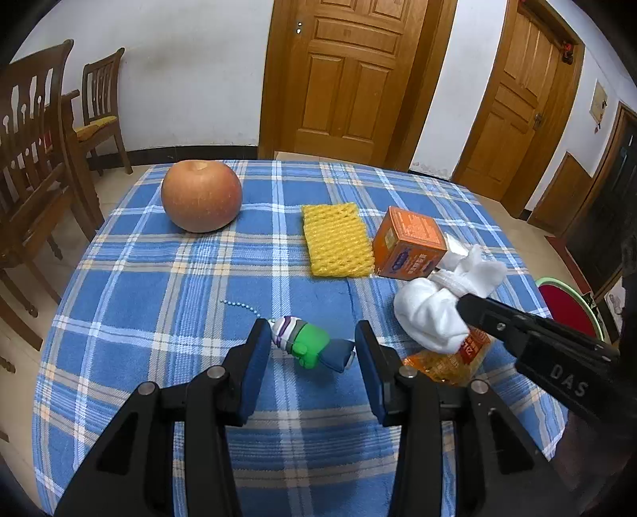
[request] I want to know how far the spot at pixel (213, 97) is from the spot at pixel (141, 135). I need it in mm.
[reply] about 603 mm
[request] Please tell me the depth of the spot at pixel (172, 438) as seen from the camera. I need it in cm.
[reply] about 5.7 cm
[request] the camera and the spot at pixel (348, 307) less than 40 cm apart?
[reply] yes
